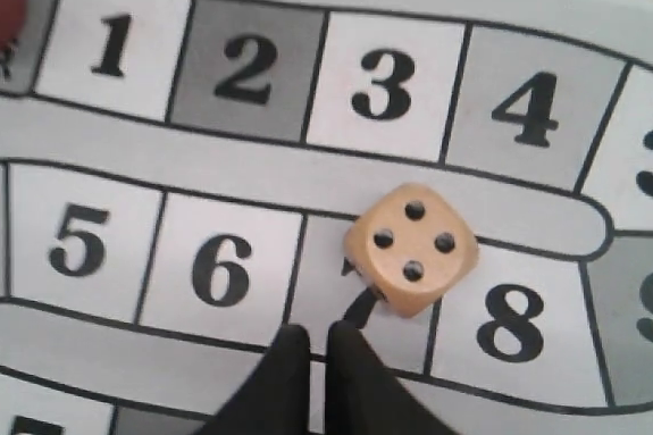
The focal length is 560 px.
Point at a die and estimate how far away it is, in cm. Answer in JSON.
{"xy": [410, 245], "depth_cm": 14.9}
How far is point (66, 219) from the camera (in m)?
0.19
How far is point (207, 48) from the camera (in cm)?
18.9
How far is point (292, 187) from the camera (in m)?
0.18
